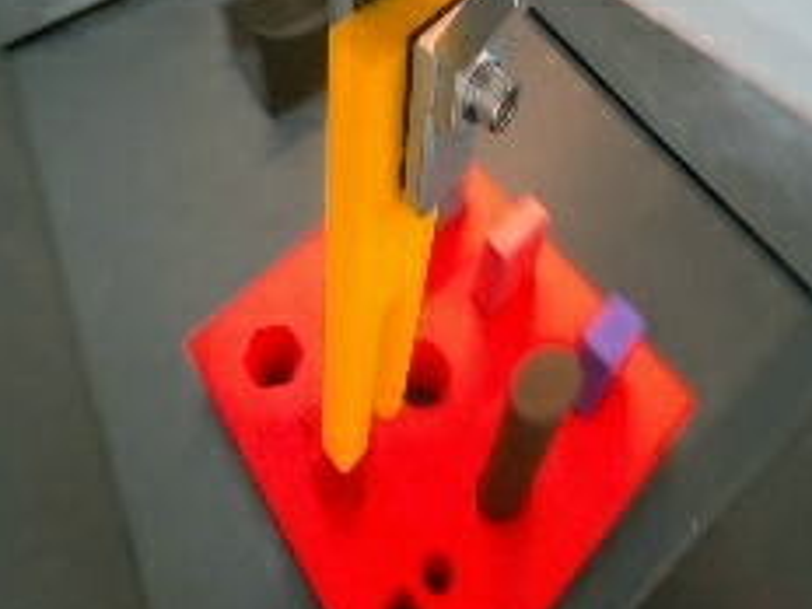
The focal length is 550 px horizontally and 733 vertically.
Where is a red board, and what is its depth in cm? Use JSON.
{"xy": [428, 600], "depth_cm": 28.8}
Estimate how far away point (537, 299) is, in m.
0.367
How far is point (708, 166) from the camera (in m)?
0.468
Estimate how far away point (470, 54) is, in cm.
11.0
